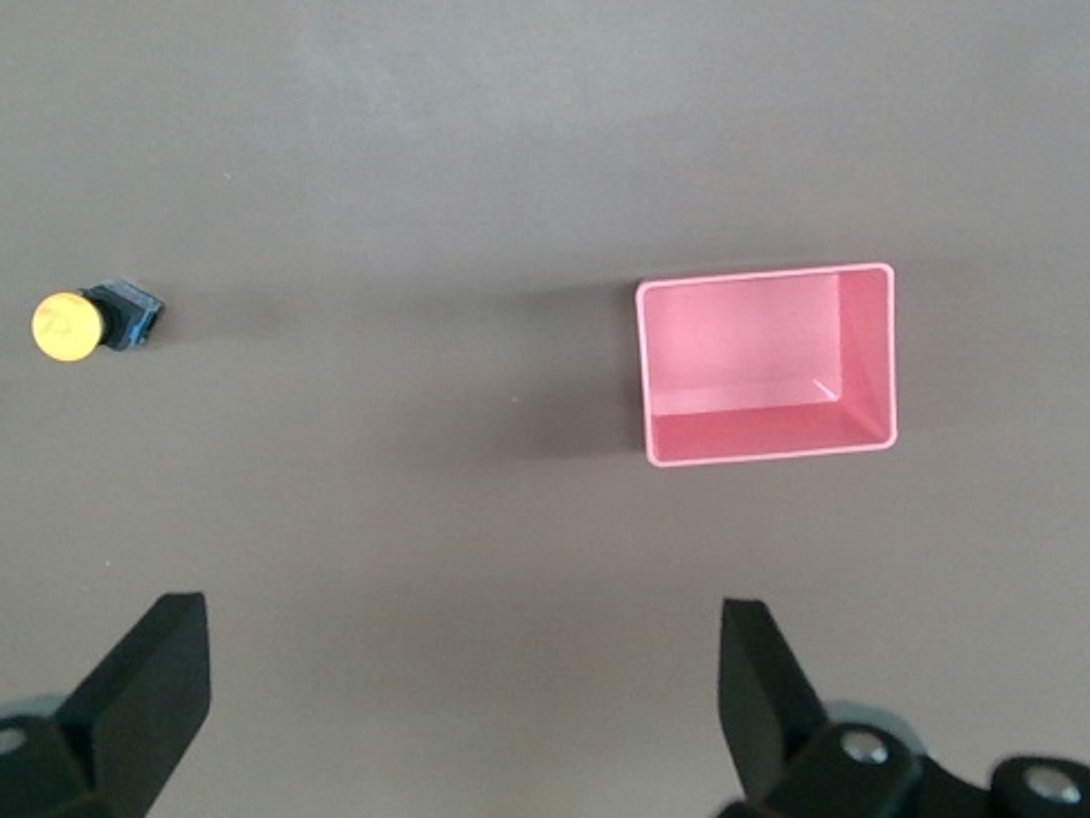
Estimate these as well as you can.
<question>Should the camera pan left to bring the pink bin at pixel (x=762, y=366) to the centre of the shot?</question>
<answer>no</answer>
<question>If this image were projected onto a see-through screen, is the pink bin at pixel (x=762, y=366) on the right or left for viewers behind the screen?</question>
<answer>left</answer>
